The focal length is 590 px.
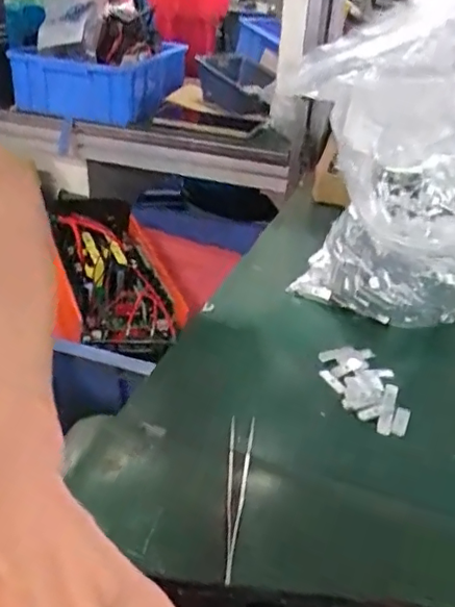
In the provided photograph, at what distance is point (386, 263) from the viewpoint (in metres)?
0.427

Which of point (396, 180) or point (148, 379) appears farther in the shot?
point (148, 379)

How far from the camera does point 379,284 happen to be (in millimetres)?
445

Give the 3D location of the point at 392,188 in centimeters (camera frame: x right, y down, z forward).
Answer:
(13.1, -9.1, 47.5)

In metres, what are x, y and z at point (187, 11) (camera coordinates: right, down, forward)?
(-0.068, -0.494, 1.015)

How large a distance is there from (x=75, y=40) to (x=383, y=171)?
0.552m

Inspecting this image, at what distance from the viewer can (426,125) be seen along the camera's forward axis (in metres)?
0.501

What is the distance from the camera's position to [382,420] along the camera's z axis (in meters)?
0.373

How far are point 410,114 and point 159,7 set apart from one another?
0.722 m

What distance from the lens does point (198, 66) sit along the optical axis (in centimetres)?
96.4

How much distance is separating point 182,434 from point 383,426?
31.9 cm

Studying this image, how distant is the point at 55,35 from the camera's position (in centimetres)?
85.1

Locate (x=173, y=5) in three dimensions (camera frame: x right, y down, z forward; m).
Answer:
(-0.096, -0.521, 1.049)

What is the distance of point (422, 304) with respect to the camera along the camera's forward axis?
437mm

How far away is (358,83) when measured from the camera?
18.69 inches

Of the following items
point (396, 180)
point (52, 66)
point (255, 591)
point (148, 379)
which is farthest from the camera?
point (52, 66)

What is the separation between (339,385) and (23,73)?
70.5 cm

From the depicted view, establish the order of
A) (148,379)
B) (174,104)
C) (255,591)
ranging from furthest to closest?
1. (174,104)
2. (148,379)
3. (255,591)

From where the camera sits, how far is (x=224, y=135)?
863 mm

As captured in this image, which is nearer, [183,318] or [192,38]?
[183,318]

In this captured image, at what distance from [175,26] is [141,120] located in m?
0.272

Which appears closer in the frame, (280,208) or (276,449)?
(276,449)

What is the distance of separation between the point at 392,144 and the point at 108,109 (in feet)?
1.585
